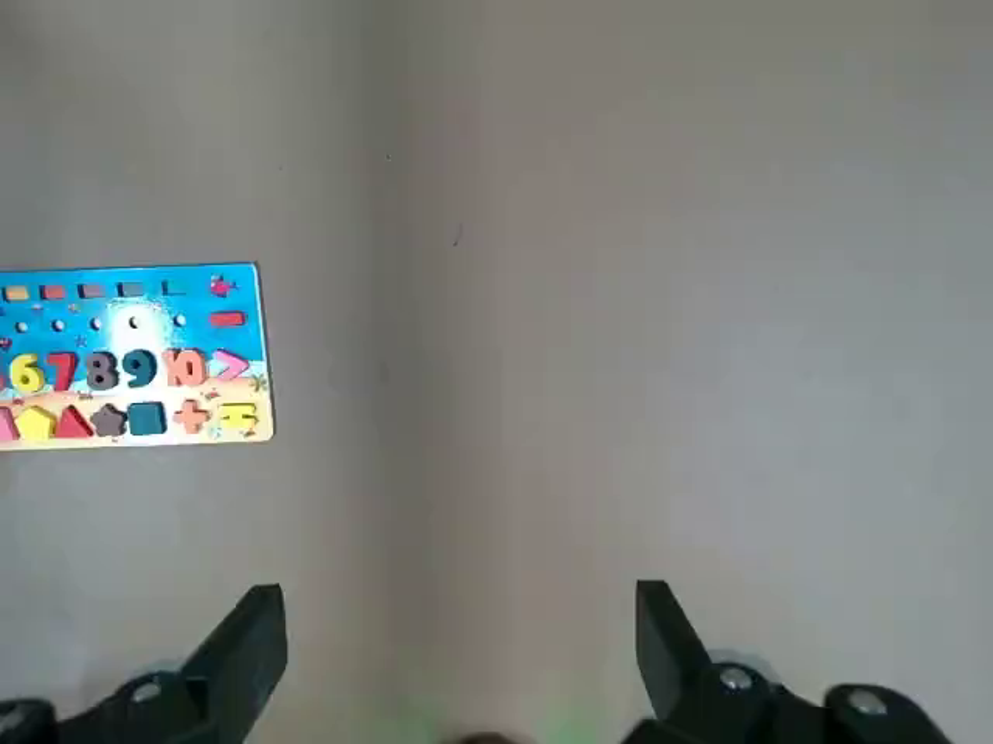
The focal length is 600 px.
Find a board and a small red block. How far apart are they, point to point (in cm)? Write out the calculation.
Board: pixel (140, 355), depth ≈ 59.7 cm
Small red block: pixel (219, 318), depth ≈ 59.1 cm
Difference across the image ≈ 9.0 cm
Depth difference = 59.7 - 59.1 = 0.6 cm
Straight-line distance = sqrt(difference across the image^2 + depth difference^2) = sqrt(9.0^2 + 0.6^2) = 9.0 cm
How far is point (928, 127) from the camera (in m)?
0.561
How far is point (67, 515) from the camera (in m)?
0.630
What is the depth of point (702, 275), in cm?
58.6
